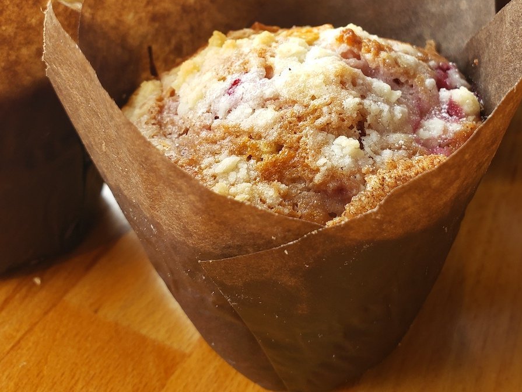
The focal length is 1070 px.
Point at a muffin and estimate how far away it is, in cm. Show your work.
Position in the image: (307, 117)
Edges: (128, 117), (479, 115)
Size in pixels = sqrt((479 - 128)^2 + (117 - 115)^2) = 351 px
True size ≈ 7.9 cm
Depth = focal length * true size / size in pixels = 1070 * 7.9 / 351 = 24.1 cm
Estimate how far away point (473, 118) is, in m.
0.24
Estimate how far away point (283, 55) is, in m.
0.25
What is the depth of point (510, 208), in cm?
29.1
